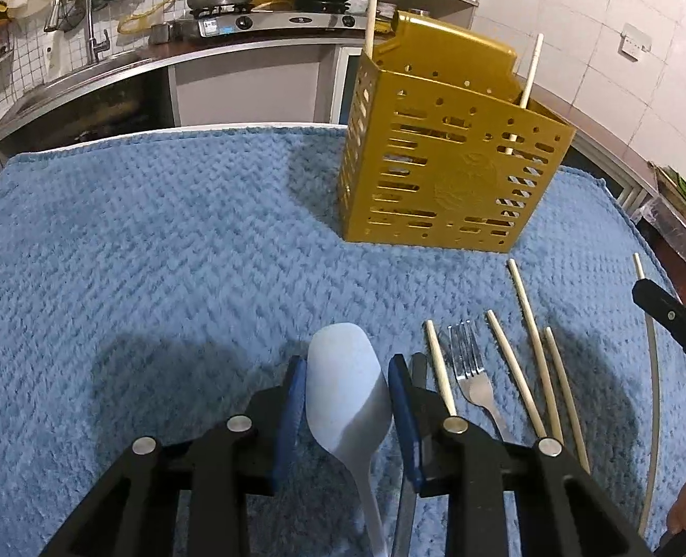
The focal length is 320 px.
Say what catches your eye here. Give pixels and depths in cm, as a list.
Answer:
- white rice paddle [346,386]: 11.4 cm
- blue towel [139,267]: 19.6 cm
- fork [473,376]: 18.2 cm

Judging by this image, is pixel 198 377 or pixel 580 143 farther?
pixel 580 143

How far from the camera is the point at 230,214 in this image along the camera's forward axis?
241 mm

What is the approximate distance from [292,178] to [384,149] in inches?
4.92

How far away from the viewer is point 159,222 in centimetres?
22.6

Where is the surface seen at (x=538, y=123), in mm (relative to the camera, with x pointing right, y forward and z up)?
(128, 165, 104)

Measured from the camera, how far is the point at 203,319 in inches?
7.12

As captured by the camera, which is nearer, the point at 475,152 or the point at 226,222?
the point at 475,152

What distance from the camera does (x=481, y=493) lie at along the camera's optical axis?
0.050 meters

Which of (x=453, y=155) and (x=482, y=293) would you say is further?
(x=482, y=293)

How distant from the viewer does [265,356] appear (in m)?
0.173

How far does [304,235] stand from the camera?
0.238 m

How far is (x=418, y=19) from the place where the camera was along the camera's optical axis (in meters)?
0.173

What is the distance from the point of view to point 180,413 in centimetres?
14.3

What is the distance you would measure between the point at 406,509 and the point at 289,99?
1.245m

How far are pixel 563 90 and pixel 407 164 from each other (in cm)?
156.0

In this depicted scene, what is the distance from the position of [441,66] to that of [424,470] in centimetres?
25.8

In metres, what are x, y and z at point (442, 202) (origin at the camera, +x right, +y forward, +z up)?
(0.070, 0.216, 0.054)
